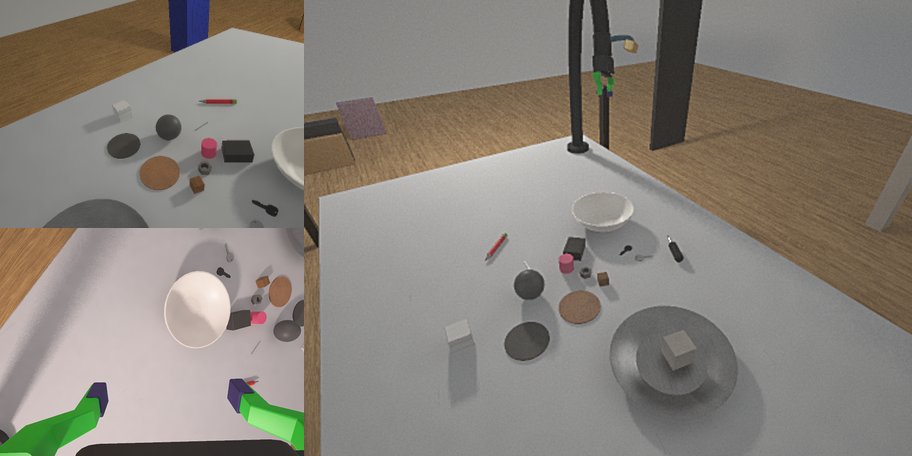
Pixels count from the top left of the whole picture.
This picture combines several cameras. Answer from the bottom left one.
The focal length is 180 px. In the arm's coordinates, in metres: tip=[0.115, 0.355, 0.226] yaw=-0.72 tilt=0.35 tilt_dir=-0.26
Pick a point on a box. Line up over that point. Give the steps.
Box: pixel (239, 320)
Going straight down, the gripper lands at: (115, 335)
Offset right in the image ≈ 0.331 m
Offset up in the image ≈ 0.020 m
Image right, in the arm's axes = (cos(yaw), sin(yaw)) = (cos(-0.72), sin(-0.72)) = (0.752, -0.659)
Image up, in the arm's axes = (-sin(yaw), cos(yaw)) = (0.659, 0.752)
Move = offset right × image right + offset up × image up = 0.331 × (0.752, -0.659) + 0.020 × (0.659, 0.752) = (0.262, -0.203) m
Target = tip + move = (0.115, 0.355) + (0.262, -0.203) = (0.377, 0.152) m
Distance to move = √(0.262² + (-0.203)²) = 0.331 m
Lined up to begin with (within 0.02 m)? 0.331 ≥ 0.02, so no
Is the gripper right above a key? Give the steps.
Key: pixel (222, 272)
Going straight down, the gripper lands at: (115, 335)
Offset right in the image ≈ 0.289 m
Offset up in the image ≈ 0.146 m
Image right, in the arm's axes = (cos(yaw), sin(yaw)) = (cos(-0.72), sin(-0.72)) = (0.752, -0.659)
Image up, in the arm's axes = (-sin(yaw), cos(yaw)) = (0.659, 0.752)
Move = offset right × image right + offset up × image up = 0.289 × (0.752, -0.659) + 0.146 × (0.659, 0.752) = (0.314, -0.081) m
Target = tip + move = (0.115, 0.355) + (0.314, -0.081) = (0.429, 0.274) m
Distance to move = √(0.314² + (-0.081)²) = 0.324 m
Lined up (within 0.02 m)? 0.324 ≥ 0.02, so no
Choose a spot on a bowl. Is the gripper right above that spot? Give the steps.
Bowl: pixel (197, 309)
Going straight down, the gripper lands at: (115, 335)
Offset right in the image ≈ 0.214 m
Offset up in the image ≈ 0.052 m
Image right, in the arm's axes = (cos(yaw), sin(yaw)) = (cos(-0.72), sin(-0.72)) = (0.752, -0.659)
Image up, in the arm's axes = (-sin(yaw), cos(yaw)) = (0.659, 0.752)
Move = offset right × image right + offset up × image up = 0.214 × (0.752, -0.659) + 0.052 × (0.659, 0.752) = (0.195, -0.102) m
Target = tip + move = (0.115, 0.355) + (0.195, -0.102) = (0.310, 0.253) m
Distance to move = √(0.195² + (-0.102)²) = 0.220 m
Lined up (within 0.02 m)? 0.220 ≥ 0.02, so no
